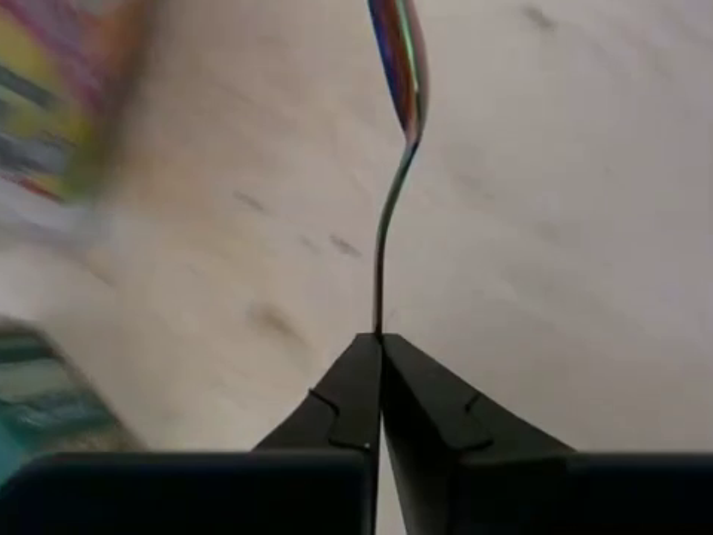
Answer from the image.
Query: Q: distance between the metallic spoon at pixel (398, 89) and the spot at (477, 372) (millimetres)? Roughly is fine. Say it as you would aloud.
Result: Ninety-five millimetres.
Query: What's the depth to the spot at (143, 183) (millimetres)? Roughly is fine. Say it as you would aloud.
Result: Two hundred three millimetres.
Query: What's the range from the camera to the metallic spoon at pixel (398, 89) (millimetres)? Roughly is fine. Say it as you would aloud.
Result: One hundred sixty-two millimetres.
